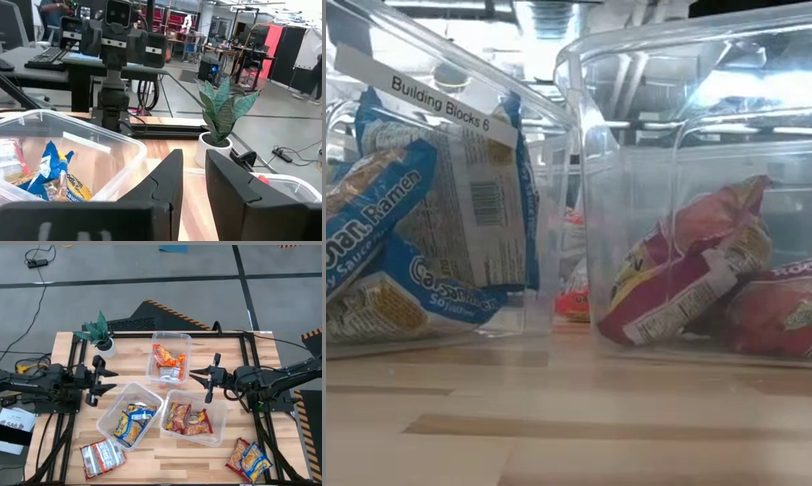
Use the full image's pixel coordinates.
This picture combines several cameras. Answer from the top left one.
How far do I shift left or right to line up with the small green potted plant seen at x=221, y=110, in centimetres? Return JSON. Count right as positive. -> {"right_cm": 10.5}
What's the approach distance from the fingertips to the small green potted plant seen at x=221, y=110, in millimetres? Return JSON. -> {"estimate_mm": 407}
